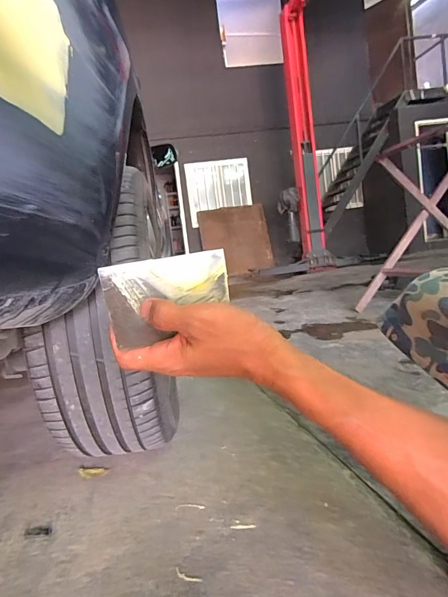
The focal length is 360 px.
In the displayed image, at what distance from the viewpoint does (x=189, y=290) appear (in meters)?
0.34

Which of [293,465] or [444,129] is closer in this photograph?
[293,465]

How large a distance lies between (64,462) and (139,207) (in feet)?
2.21

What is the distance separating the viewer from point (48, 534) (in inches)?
26.36

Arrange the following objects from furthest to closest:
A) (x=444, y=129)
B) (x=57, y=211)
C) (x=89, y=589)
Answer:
(x=444, y=129) > (x=89, y=589) > (x=57, y=211)

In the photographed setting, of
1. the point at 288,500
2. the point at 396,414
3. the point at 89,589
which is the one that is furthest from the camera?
the point at 288,500

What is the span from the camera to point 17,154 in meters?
0.31

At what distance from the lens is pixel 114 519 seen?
2.281 feet

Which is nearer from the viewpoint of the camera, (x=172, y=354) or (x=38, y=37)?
(x=172, y=354)

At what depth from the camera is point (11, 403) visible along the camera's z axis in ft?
4.37

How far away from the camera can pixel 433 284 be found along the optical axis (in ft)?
1.62

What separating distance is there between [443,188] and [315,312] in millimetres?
1108

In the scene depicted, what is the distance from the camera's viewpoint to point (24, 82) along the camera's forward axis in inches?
11.90

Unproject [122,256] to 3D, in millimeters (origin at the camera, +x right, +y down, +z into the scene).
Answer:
(-201, -84, 663)

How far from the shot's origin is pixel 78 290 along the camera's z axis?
0.50 metres

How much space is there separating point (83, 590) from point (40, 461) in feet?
1.45

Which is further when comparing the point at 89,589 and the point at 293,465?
the point at 293,465

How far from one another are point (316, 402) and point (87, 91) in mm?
453

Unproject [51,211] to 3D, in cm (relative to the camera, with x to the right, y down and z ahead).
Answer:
(-19.4, -9.8, 37.3)

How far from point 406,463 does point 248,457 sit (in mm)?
687

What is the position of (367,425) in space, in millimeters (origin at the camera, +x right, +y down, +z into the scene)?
(93, 84, 266)

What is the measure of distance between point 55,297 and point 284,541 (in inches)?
21.45

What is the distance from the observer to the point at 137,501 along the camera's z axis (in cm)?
73.9
